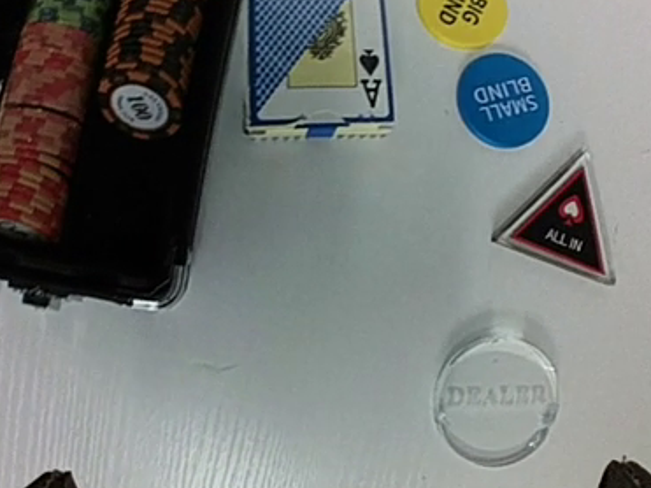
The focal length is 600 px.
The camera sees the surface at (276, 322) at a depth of 0.274 m.
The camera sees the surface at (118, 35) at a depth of 0.236 m.
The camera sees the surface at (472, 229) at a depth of 0.287 m.
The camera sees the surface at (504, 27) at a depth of 0.294 m.
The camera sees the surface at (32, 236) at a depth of 0.231 m.
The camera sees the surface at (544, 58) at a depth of 0.299 m.
